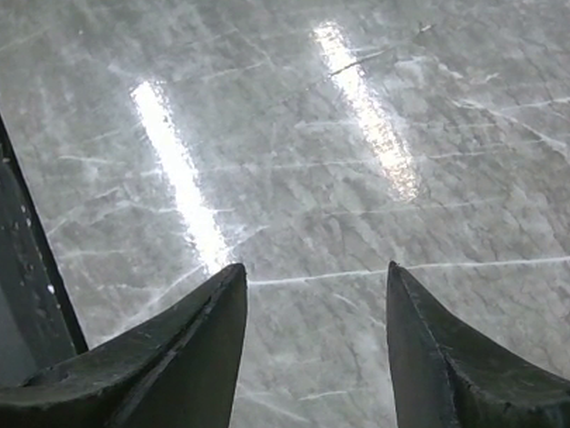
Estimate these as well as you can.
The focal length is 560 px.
[request] What depth would a depth sensor at the camera report for the spot at (435, 292) in m? Leave out the unit.
[reply] 0.355
[request] Depth of the spot at (44, 352) from the viewer in m? Leave out the unit.
[reply] 0.396
[request] What distance separates the spot at (435, 292) from the spot at (11, 286) in m? Leave out the unit.
[reply] 0.295
[request] For this image, is the camera closer to the spot at (11, 286) or not, when compared with the spot at (491, 327)?
[reply] no
